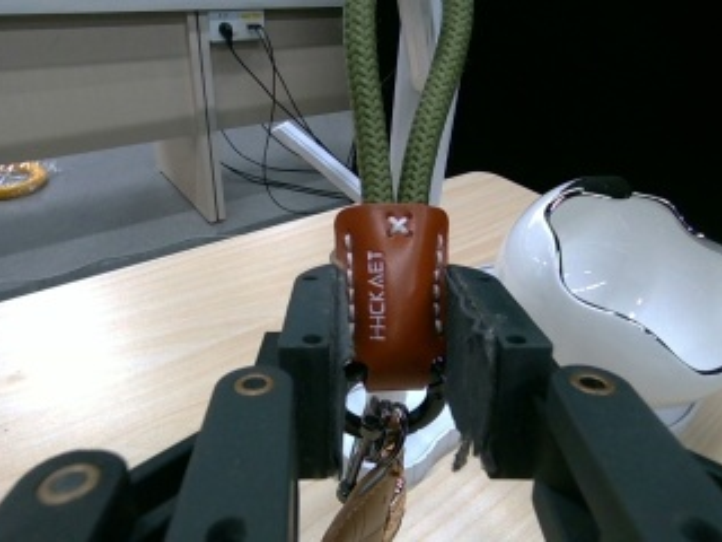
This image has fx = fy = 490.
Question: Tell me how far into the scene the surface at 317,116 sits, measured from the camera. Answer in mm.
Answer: I'd estimate 1824 millimetres.

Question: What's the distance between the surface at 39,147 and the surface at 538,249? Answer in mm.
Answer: Around 1492 millimetres.

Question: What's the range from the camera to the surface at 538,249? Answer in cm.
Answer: Close to 25.0 centimetres.

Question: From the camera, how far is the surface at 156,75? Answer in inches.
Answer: It's 55.3 inches away.

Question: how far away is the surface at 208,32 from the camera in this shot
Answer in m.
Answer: It's 1.410 metres away.

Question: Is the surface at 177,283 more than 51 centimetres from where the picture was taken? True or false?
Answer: false

